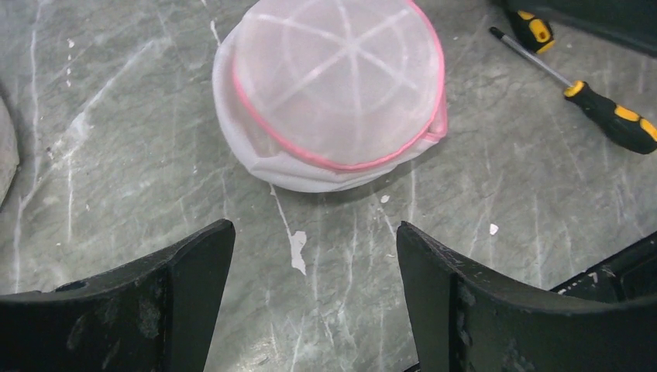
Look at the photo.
what sideways move puts the gripper in line with the yellow-and-black screwdriver at (628, 129)?
a. 0.29 m right b. 0.29 m left
a.
How far in the gripper's pointing direction does the yellow-and-black screwdriver at (628, 129) lie beyond the fingertips?
a. 0.02 m b. 0.09 m c. 0.05 m d. 0.17 m
d.
